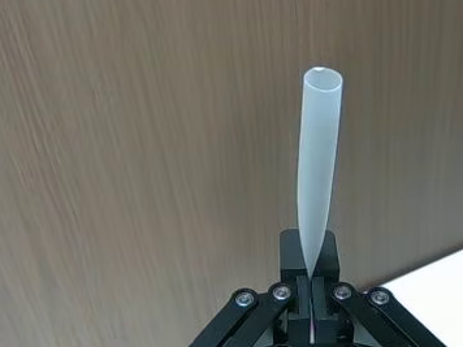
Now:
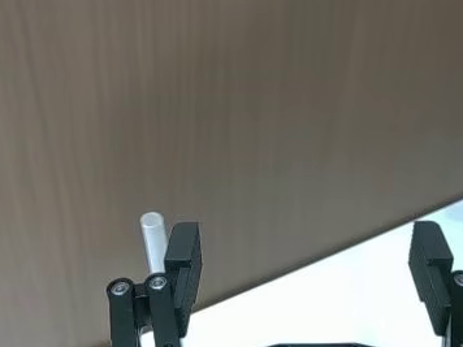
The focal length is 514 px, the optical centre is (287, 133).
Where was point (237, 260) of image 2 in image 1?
[341, 266]
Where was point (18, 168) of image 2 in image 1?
[145, 193]
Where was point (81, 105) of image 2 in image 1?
[193, 136]
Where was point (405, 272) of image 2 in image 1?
out of view
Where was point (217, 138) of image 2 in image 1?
hidden
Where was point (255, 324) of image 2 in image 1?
hidden
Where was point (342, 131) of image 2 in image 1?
[439, 139]
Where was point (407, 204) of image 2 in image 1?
out of view
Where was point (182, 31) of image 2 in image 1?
[278, 62]
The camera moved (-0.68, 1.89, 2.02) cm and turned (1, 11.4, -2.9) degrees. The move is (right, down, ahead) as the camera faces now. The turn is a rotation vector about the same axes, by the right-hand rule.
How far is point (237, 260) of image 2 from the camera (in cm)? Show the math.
In image 1: (341, 266)
Lens distortion: small
Corrected for the turn = (341, 266) rotated by (-1, -11.4, 2.9) degrees = (231, 276)
Parallax in y = 276 - 260 = 16 px
Pixels from centre = 276 - 133 = 143 px
Depth = (focal length * move down - pixels from centre * move ahead) / parallax = (514 * 1.89 - 143 * 2.02) / 16 = (971.46 - 288.86) / 16 = 682.6 / 16 = 42.7 cm
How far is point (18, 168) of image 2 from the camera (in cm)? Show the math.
In image 1: (145, 193)
Lens distortion: small
Corrected for the turn = (145, 193) rotated by (-1, -11.4, 2.9) degrees = (23, 197)
Parallax in y = 197 - 168 = 29 px
Pixels from centre = 197 - 133 = 64 px
Depth = (focal length * move down - pixels from centre * move ahead) / parallax = (514 * 1.89 - 64 * 2.02) / 29 = (971.46 - 129.28) / 29 = 842.18 / 29 = 29.0 cm
